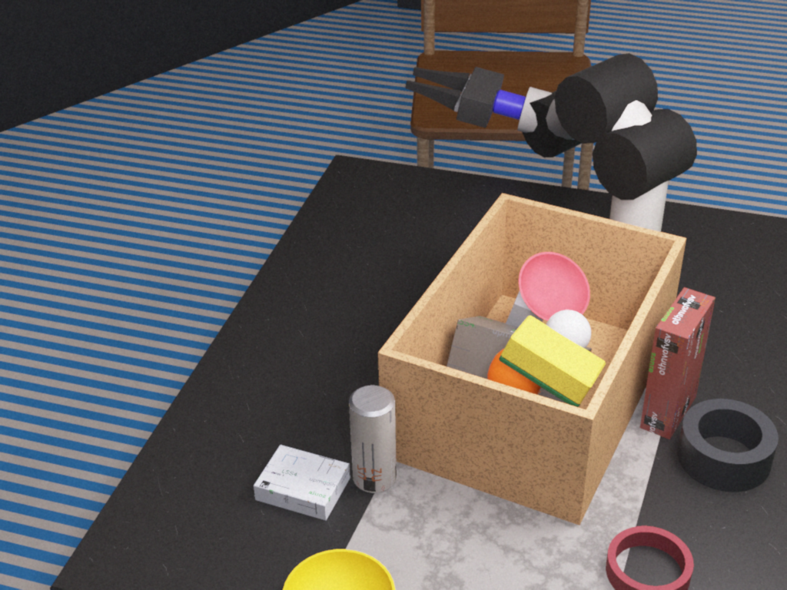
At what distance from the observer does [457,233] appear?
71.67 inches

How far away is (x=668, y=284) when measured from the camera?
4.814 ft

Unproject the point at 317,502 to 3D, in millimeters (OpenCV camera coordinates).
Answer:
(-89, 242, 1339)

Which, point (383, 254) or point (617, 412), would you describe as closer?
point (617, 412)

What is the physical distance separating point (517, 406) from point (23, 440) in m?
1.555

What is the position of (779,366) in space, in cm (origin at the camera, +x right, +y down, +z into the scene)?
(52.4, 9.8, 155.5)

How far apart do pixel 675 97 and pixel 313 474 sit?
267.3cm

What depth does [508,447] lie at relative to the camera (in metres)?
1.319

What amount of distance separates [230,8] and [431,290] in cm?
279.3

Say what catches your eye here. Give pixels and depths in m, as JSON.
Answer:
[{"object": "can", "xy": [373, 439], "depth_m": 1.323}]

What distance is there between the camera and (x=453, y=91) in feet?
6.361

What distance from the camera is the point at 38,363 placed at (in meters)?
2.699

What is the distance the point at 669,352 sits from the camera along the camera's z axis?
1371mm

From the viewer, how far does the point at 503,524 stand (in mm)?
1341

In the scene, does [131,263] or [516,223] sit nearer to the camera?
[516,223]

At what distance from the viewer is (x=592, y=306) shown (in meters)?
1.622

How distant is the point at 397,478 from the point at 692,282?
59.1 cm
